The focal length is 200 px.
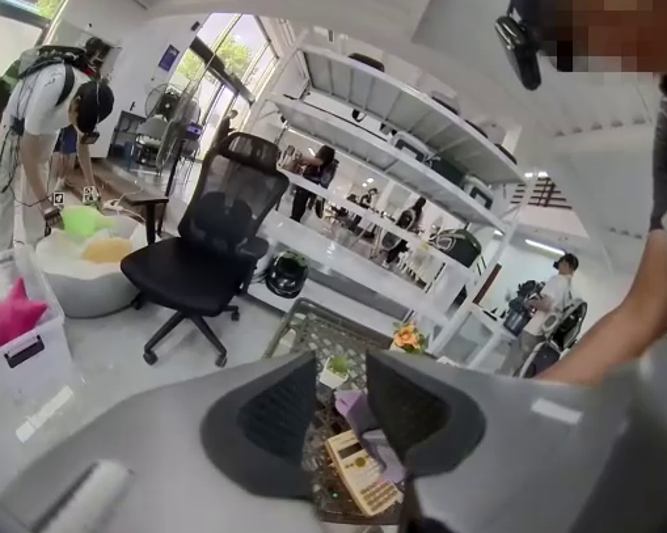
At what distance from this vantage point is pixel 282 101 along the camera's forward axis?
3.132ft

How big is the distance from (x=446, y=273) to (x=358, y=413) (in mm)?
1869

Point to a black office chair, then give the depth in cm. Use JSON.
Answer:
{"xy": [206, 252], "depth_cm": 98.0}

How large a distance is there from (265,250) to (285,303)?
0.729 m

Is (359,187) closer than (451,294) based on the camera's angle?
No

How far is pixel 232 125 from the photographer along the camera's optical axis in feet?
14.088

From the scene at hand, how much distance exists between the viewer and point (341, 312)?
1690mm

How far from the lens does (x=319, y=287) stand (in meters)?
1.891

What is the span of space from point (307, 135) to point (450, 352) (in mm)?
2936

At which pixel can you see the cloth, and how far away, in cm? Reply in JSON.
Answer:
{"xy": [362, 411], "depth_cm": 29.6}

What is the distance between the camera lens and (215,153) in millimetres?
908

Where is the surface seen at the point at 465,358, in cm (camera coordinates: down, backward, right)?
(125.5, -224.0, 177.1)

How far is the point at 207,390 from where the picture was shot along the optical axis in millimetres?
60

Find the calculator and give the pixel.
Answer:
[359,473]

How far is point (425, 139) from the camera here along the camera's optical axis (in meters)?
1.426

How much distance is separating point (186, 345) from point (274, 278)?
73.4 cm

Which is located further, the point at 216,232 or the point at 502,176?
the point at 502,176

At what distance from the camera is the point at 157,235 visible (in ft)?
4.747

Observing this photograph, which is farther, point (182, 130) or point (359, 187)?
point (359, 187)

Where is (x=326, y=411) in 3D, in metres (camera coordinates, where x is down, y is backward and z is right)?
(0.303, -0.359, -0.013)
